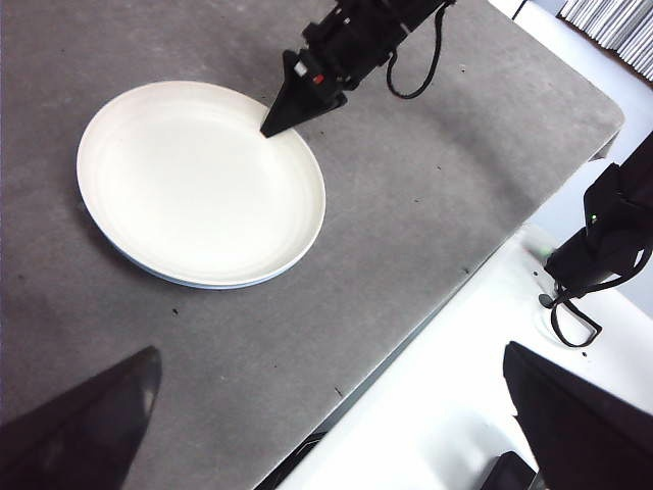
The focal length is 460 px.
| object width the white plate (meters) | 0.231 |
